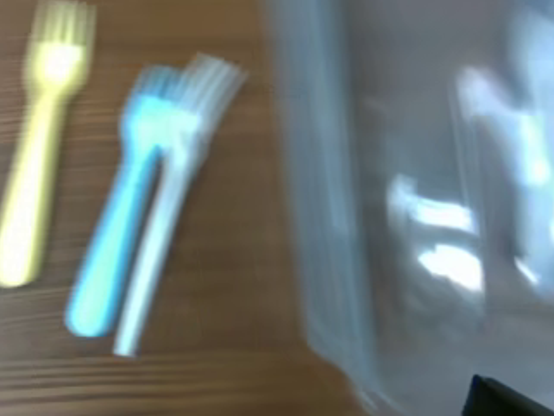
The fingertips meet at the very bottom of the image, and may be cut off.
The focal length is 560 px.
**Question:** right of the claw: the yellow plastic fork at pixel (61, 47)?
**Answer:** No

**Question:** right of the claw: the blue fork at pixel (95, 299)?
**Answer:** No

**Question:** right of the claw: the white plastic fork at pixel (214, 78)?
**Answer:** Yes

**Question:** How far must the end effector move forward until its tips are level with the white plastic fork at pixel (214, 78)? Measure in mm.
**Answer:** 259 mm forward.

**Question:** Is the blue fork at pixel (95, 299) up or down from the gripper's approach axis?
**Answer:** Go down.

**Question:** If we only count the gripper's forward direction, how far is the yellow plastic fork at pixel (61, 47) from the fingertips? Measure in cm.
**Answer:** About 25.4 cm along the axis.

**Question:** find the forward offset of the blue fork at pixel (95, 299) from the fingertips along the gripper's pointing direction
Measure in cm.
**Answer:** 17.9 cm forward.

